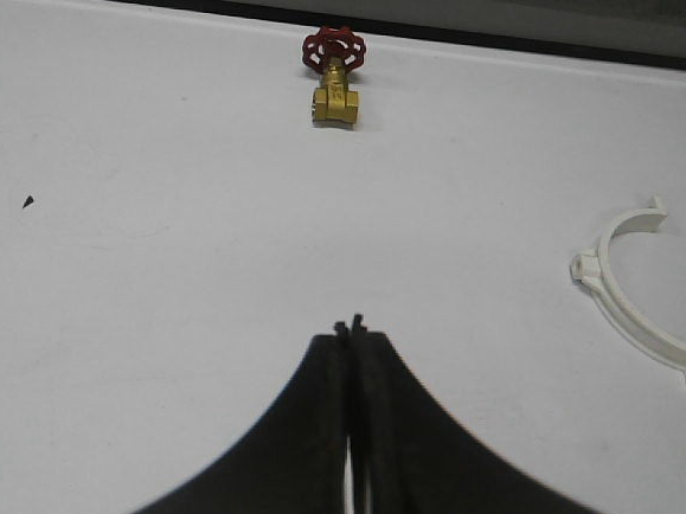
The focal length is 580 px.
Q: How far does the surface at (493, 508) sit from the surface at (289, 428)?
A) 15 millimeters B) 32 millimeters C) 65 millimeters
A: B
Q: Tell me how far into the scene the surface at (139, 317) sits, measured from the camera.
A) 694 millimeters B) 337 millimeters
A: B
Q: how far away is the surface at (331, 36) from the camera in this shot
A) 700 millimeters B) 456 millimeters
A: B
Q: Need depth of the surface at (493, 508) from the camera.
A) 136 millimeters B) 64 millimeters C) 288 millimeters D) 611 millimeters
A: B
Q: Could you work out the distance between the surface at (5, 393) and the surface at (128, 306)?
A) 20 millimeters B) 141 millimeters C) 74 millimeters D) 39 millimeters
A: C
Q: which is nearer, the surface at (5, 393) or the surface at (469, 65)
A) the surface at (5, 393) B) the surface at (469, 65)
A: A
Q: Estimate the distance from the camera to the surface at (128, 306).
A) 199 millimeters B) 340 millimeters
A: B
